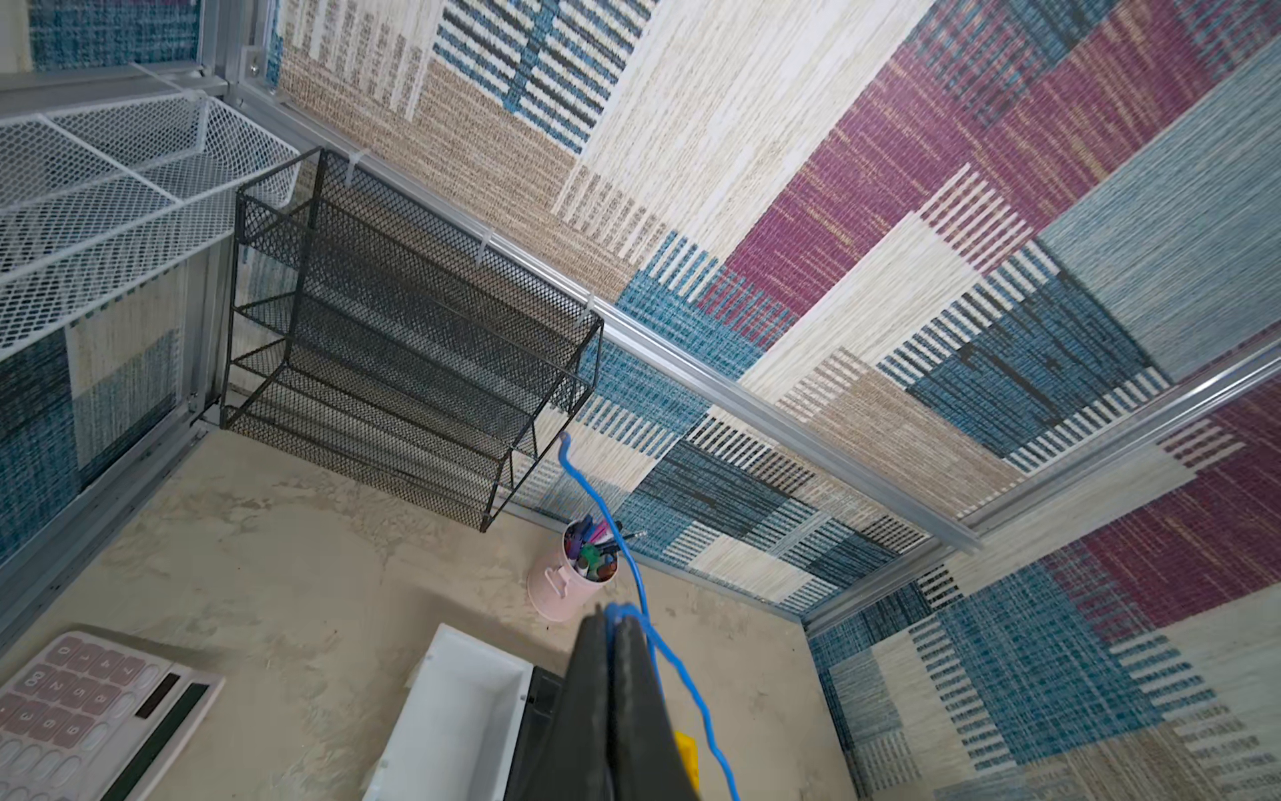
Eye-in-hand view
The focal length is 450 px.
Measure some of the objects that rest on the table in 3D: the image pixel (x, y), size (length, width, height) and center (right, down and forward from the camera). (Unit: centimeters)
- pink pen cup: [555, 589], [9.0, 2.7, 10.4], [-12.0, 25.5, 64.8] cm

